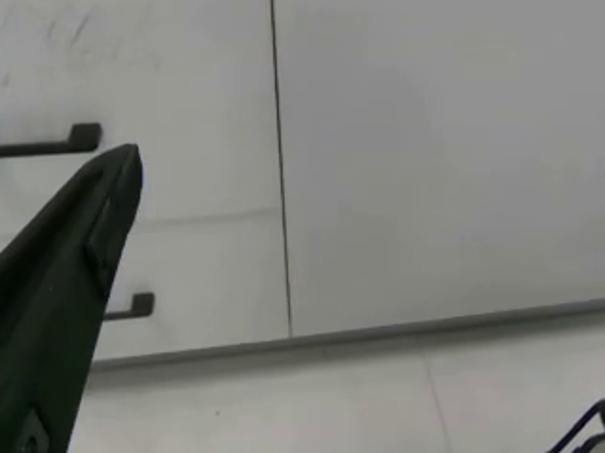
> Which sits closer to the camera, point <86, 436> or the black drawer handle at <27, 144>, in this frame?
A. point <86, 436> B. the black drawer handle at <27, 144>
B
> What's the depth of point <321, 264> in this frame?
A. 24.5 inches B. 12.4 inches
A
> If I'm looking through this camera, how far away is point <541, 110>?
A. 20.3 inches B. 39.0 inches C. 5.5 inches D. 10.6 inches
A
